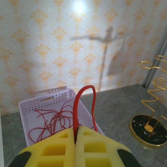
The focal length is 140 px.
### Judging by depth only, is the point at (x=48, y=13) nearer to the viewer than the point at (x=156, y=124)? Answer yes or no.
yes

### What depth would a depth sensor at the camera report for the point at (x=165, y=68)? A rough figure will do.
approximately 31 inches

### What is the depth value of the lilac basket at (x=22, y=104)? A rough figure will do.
approximately 23 inches

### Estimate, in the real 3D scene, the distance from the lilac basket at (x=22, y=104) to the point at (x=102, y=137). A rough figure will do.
approximately 23 inches

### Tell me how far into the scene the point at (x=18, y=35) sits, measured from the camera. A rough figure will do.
approximately 19 inches

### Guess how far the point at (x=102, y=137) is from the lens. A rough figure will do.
approximately 3 inches

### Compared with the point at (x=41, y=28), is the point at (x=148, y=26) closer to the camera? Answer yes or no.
no

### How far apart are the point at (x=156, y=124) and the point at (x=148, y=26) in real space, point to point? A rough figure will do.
approximately 18 inches

